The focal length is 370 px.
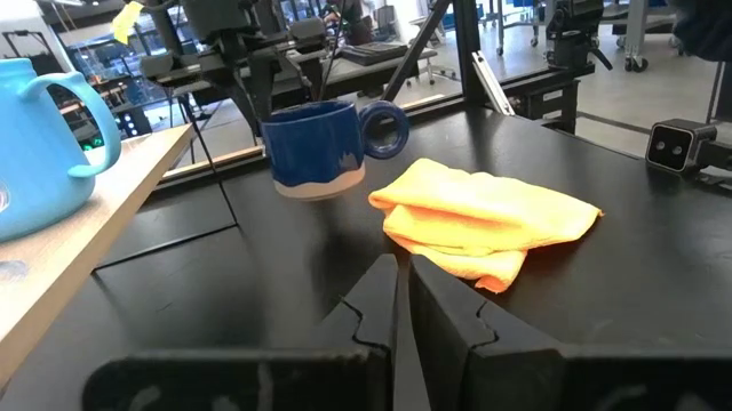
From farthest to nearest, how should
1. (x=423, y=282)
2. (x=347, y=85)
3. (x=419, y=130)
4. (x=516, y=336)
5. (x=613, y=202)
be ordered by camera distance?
1. (x=347, y=85)
2. (x=419, y=130)
3. (x=613, y=202)
4. (x=423, y=282)
5. (x=516, y=336)

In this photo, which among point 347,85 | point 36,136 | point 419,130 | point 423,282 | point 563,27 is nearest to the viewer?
point 423,282

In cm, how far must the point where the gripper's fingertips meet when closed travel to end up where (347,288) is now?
23.6

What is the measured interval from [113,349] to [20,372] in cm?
8.9

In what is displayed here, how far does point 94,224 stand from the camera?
21.2 centimetres

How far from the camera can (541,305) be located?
27.0cm

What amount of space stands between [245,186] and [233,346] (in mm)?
364

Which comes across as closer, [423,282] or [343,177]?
[423,282]

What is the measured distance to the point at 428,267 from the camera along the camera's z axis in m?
0.094

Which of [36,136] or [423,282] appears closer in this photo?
[423,282]

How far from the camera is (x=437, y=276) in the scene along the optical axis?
3.45 inches

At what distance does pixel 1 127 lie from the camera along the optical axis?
0.638ft

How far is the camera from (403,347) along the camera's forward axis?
0.266 metres

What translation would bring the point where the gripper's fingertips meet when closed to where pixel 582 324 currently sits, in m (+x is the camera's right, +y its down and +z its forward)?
(0.134, 0.059, 0.138)

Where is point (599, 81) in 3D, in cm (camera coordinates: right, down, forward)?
(216.0, -119.5, 342.8)

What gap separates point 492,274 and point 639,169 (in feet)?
0.822

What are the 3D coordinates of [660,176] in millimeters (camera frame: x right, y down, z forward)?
(302, -34, 379)

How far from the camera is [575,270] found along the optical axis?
29.3 centimetres

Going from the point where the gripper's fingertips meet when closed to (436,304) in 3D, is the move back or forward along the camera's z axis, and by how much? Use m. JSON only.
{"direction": "back", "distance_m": 0.034}

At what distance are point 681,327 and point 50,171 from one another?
394mm

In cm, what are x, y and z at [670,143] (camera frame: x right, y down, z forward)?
(30.8, -6.7, 37.4)

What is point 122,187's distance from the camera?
26.5cm

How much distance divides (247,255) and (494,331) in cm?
40.1

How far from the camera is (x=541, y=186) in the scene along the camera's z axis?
41.5 cm

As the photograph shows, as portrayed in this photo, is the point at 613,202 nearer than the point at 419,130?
Yes

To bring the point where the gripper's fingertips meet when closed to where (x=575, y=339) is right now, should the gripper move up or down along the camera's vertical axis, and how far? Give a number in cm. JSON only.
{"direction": "down", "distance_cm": 6.6}

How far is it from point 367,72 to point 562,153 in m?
0.744
